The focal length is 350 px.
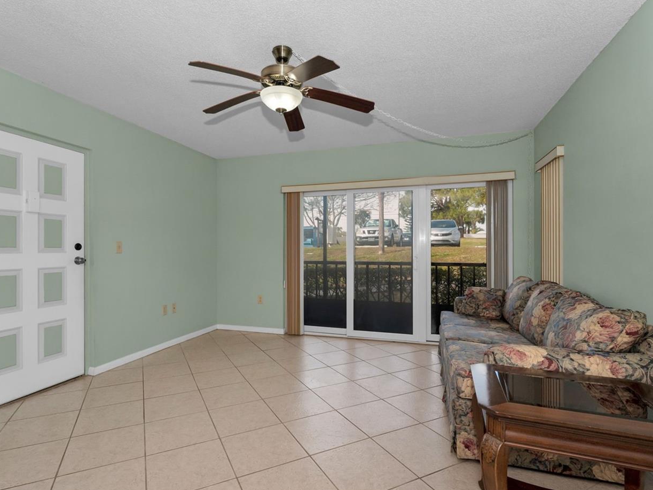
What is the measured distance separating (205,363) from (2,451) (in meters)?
1.71

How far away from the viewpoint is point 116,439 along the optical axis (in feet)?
6.41

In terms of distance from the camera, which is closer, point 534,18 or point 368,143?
point 534,18

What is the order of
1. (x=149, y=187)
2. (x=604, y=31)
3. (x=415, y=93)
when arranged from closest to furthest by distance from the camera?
(x=604, y=31), (x=415, y=93), (x=149, y=187)

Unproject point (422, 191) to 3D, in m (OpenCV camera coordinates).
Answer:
(1.11, -0.63, 4.28)

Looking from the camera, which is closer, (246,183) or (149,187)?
(149,187)

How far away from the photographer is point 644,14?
1993 millimetres

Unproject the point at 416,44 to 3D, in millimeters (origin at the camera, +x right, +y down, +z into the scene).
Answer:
(549, -1238, 2280)

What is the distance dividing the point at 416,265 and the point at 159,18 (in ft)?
11.3

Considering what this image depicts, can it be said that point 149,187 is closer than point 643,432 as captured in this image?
No

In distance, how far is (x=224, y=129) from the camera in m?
3.72

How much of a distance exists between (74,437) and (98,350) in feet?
4.10

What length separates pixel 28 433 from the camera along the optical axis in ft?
6.52

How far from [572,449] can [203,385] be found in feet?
8.34

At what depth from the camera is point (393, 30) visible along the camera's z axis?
6.97 ft

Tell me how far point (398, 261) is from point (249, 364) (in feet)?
7.11

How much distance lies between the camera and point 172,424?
7.07ft

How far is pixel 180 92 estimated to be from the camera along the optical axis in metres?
2.82

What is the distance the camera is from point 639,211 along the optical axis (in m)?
2.01

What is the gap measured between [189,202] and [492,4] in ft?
11.8

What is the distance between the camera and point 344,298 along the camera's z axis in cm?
465

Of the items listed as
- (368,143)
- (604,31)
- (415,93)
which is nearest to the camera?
(604,31)

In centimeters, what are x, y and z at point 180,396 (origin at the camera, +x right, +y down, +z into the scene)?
(-113, 117, 259)
